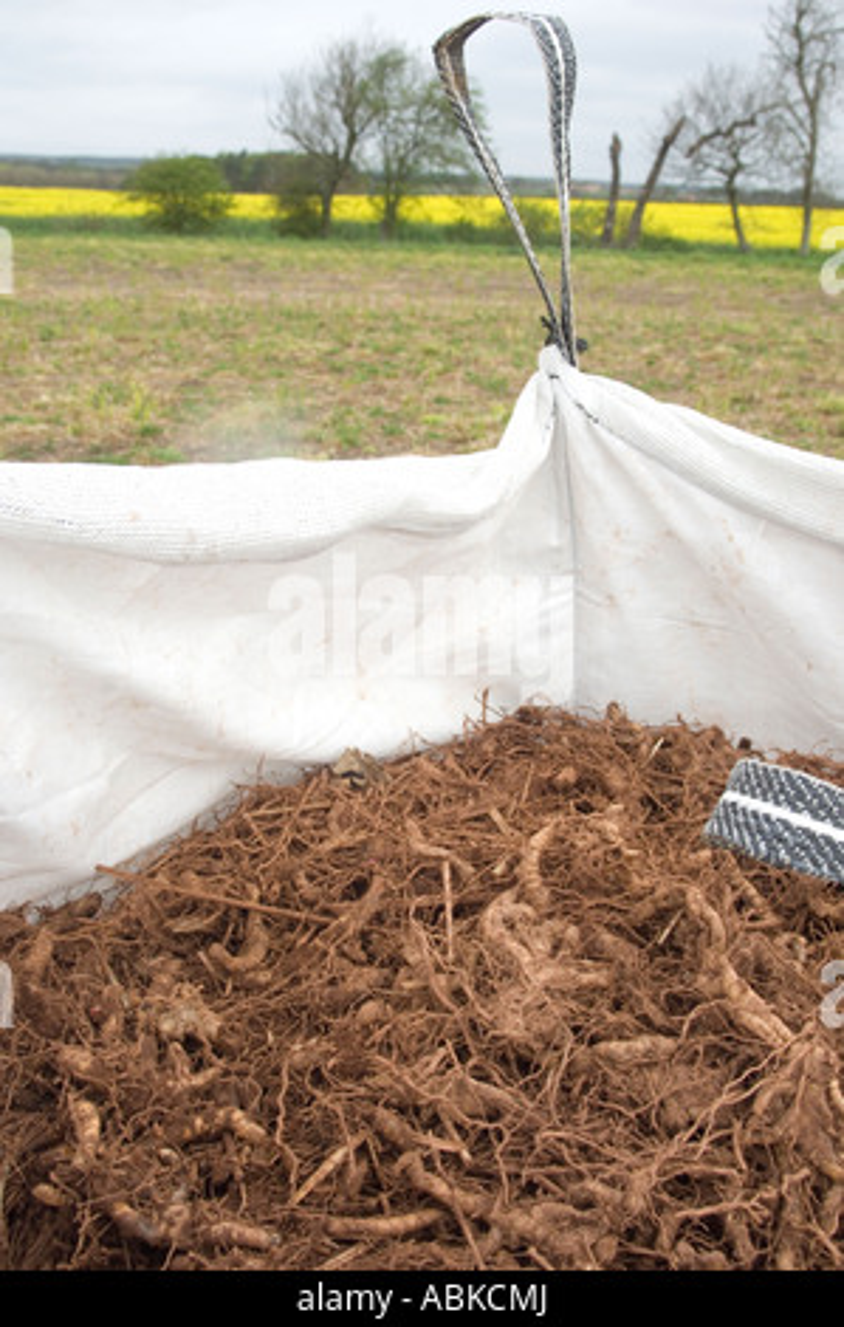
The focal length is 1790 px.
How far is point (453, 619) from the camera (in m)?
1.37
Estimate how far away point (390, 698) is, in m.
1.36
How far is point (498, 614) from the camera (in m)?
1.40
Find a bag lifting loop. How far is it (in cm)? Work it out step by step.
Position in the image: (560, 148)
Edge pixels: (498, 15), (574, 365)
Apparent size = √((574 − 498)² + (365 − 15)²) = 358 px
Physical size ≈ 26.0 cm
Depth = focal length × physical size / apparent size = 1790 × 26.0 / 358 = 130.0 cm
